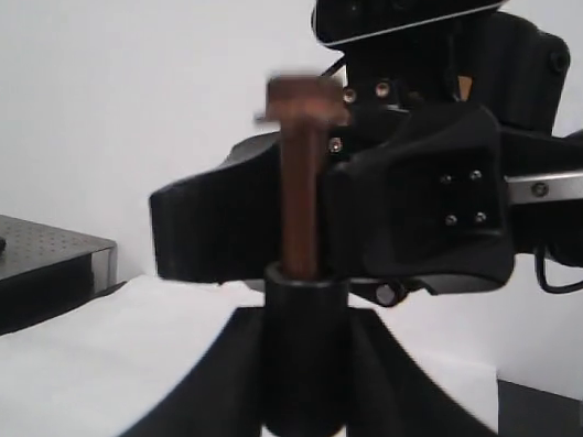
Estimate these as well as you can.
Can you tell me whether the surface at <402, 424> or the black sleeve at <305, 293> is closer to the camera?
the surface at <402, 424>
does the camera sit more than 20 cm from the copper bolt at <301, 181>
no
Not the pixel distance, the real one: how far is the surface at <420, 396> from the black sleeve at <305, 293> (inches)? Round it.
1 in
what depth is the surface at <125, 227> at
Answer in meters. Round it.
0.88 m
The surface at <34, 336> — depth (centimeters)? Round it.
68 cm
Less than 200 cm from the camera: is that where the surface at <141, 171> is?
yes
